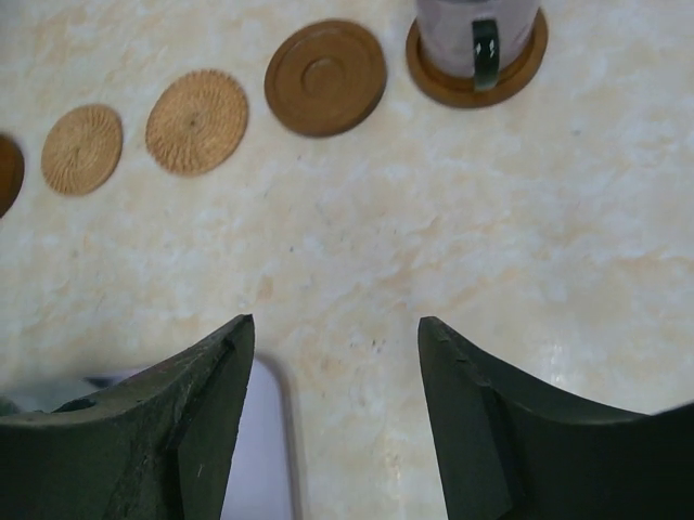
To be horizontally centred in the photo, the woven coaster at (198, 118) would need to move right.
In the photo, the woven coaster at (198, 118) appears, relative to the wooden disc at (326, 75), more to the left.
